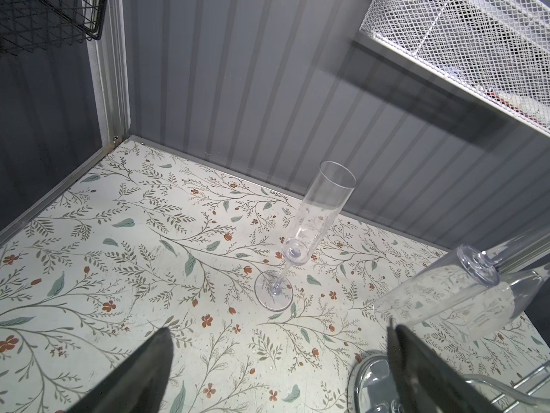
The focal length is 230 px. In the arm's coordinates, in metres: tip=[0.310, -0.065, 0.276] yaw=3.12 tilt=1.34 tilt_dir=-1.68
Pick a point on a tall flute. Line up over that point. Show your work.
Tall flute: at (311, 221)
Where the gripper would land: below the image
Offset right in the image: about 0.070 m
Offset up in the image: about 0.165 m
Image right, in the arm's axes = (cos(yaw), sin(yaw)) = (cos(3.12), sin(3.12)) = (-1.000, 0.022)
Image up, in the arm's axes = (-sin(yaw), cos(yaw)) = (-0.022, -1.000)
Move = offset right * image right + offset up * image up = 0.070 * (-1.000, 0.022) + 0.165 * (-0.022, -1.000) = (-0.074, -0.163) m
New position = tip + move = (0.310, -0.065) + (-0.074, -0.163) = (0.236, -0.228) m
Distance to move = sqrt((-0.074)^2 + (-0.163)^2) = 0.179 m
Lined up before moving (within 0.02 m)? 0.179 >= 0.02, so no
